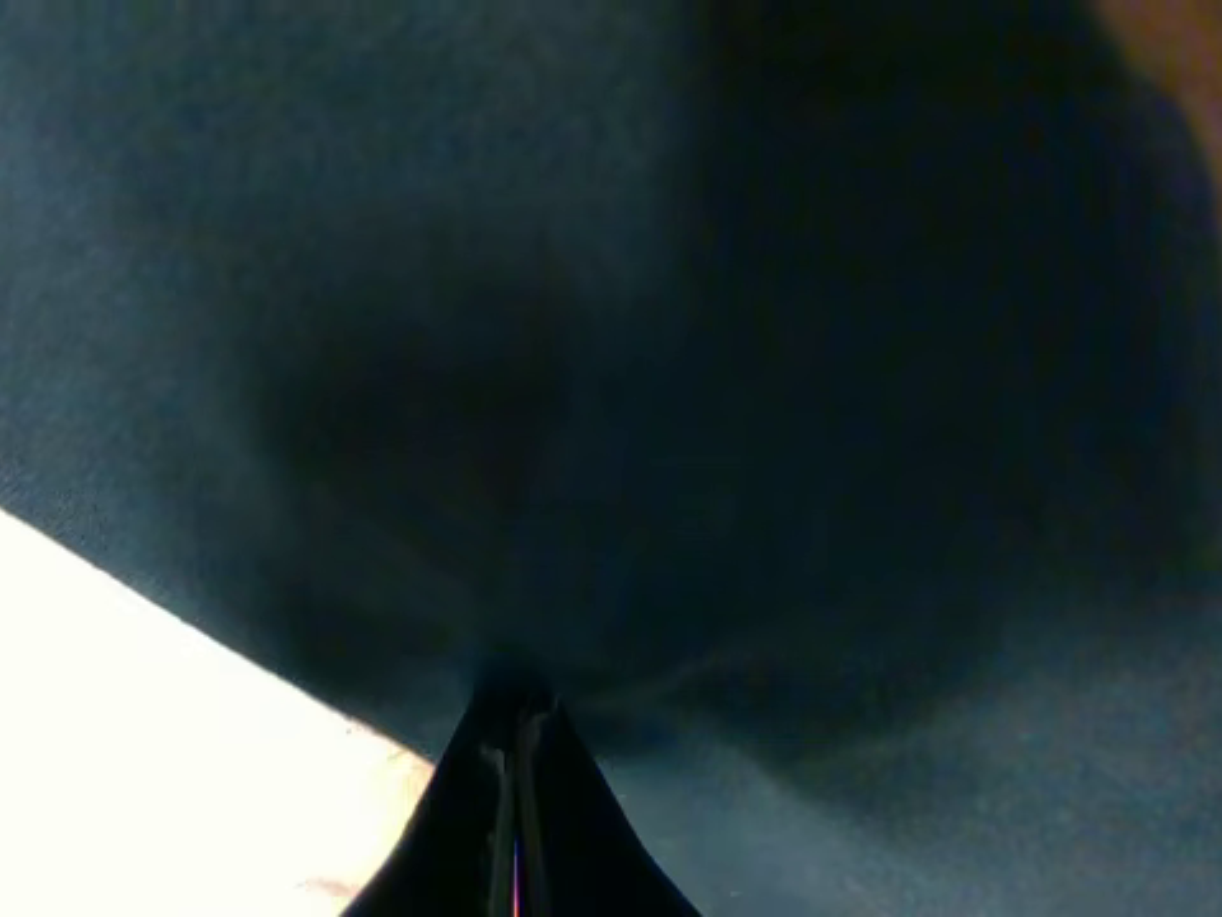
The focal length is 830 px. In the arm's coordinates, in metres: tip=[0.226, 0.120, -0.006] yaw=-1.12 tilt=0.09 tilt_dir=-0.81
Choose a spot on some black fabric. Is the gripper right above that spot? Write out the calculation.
Black fabric: at (612, 342)
Where the gripper would land: (499, 704)
Error right in the picture ≈ 0.011 m
Error up in the picture ≈ 0.047 m
Picture right, in the arm's axes = (cos(yaw), sin(yaw)) = (cos(-1.12), sin(-1.12)) = (0.436, -0.900)
Picture up, in the arm's axes = (-sin(yaw), cos(yaw)) = (0.900, 0.436)
Move = error right × picture right + error up × picture up = 0.011 × (0.436, -0.900) + 0.047 × (0.900, 0.436) = (0.047, 0.011) m
Goal = tip + move = (0.226, 0.120) + (0.047, 0.011) = (0.273, 0.131) m
Distance to move = √(0.047² + 0.011²) = 0.048 m
Lined up (within 0.02 m)? 0.048 ≥ 0.02, so no
